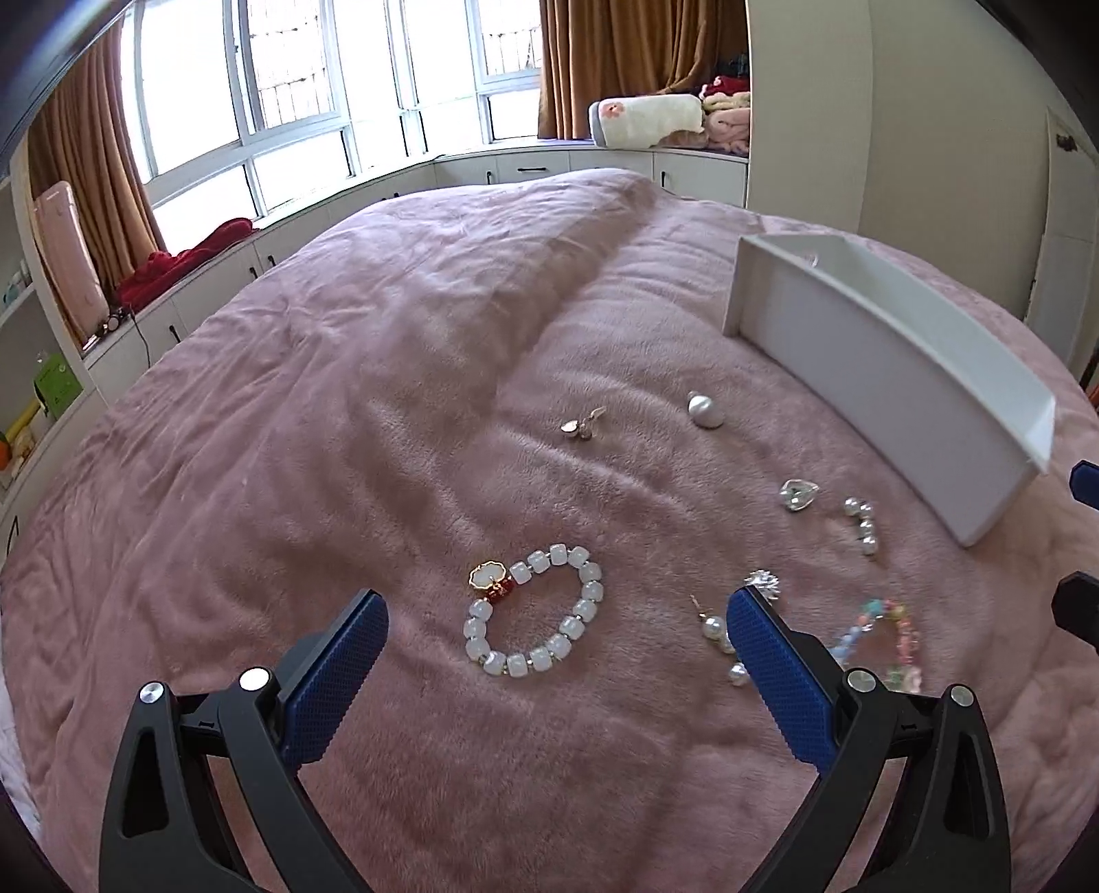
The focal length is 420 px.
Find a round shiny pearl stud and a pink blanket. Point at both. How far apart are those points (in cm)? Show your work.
Round shiny pearl stud: pixel (704, 411), depth ≈ 26.2 cm
Pink blanket: pixel (360, 423), depth ≈ 25.5 cm
Difference across the image ≈ 22.5 cm
Depth difference = 26.2 - 25.5 = 0.7 cm
Distance = √(difference across the image² + depth difference²) = √(22.5² + 0.7²) = 22.5 cm
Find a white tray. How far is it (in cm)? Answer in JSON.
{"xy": [871, 370], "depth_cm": 23.1}
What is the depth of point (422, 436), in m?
0.258
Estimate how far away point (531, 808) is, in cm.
13.3
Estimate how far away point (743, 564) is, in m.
0.207
